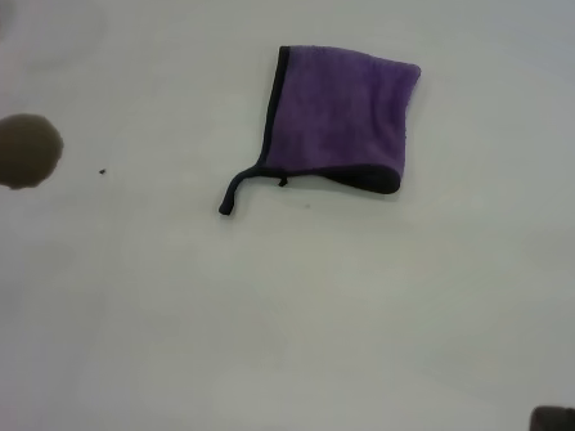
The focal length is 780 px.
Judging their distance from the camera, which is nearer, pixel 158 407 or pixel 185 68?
pixel 158 407

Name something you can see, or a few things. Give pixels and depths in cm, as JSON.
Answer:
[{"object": "rag", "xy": [344, 117], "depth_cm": 58.1}]

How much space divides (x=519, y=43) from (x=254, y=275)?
29.5 cm

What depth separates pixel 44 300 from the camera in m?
0.523

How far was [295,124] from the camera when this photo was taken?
583 millimetres

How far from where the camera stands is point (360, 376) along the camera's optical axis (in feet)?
1.611

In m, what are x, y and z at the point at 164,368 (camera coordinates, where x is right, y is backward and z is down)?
(-0.078, -0.496, 0.097)

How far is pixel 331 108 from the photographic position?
58.7 centimetres

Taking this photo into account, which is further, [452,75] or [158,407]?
[452,75]

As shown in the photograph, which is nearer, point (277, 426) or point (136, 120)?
point (277, 426)

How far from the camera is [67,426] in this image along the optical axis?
47.9 centimetres

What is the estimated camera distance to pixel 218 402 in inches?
19.07

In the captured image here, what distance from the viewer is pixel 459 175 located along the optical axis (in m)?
0.568

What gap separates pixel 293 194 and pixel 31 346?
202 mm

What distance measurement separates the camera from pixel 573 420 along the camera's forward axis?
0.115m

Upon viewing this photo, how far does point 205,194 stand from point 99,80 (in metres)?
0.136

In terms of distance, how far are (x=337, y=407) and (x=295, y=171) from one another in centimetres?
17.1

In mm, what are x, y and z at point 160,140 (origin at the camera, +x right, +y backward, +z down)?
(-94, -588, -55)
